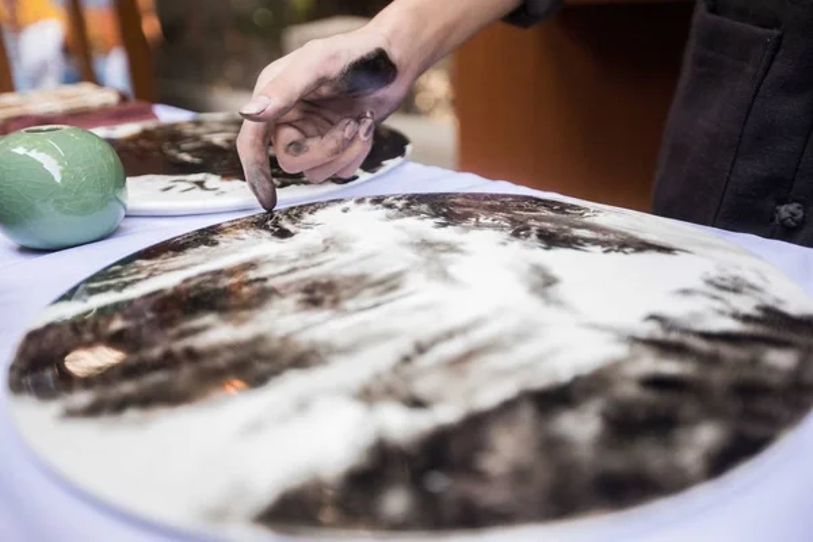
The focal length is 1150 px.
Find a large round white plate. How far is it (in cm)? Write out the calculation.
Pixel: (216, 165)
Edge pixels: (126, 165), (400, 163)
Apparent span = √((400 - 126)² + (165 - 163)²) = 274 px
Real span ≈ 26.0 cm
Depth = focal length × real span / apparent span = 1150 × 26.0 / 274 = 109.1 cm
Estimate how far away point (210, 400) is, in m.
0.688
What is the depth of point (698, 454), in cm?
63.9
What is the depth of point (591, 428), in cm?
65.4
